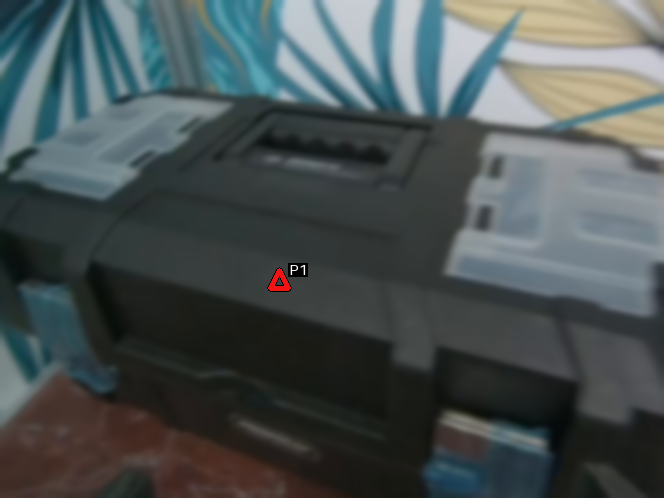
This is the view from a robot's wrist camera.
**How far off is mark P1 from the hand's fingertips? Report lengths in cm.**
11.7

